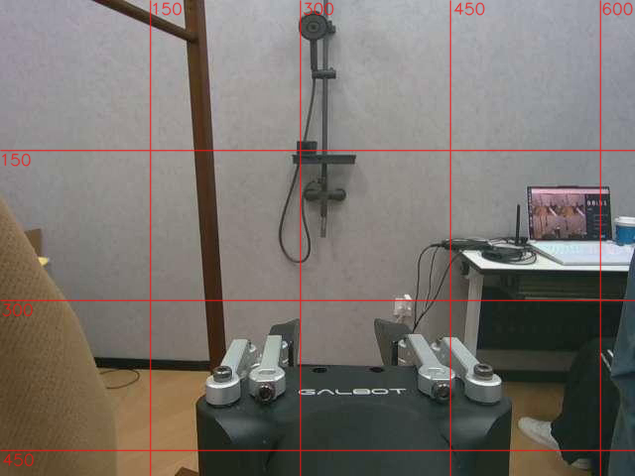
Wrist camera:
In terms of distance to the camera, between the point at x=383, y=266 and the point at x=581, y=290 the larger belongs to the point at x=383, y=266.
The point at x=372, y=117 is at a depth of 1.77 m.
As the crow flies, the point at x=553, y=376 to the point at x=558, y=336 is 0.40 m.
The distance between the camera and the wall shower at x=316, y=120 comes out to 1.79 m.
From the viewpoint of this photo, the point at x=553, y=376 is 1.98 m away.
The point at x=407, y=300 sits 1.90 m from the camera.
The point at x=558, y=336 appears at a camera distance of 1.71 m.
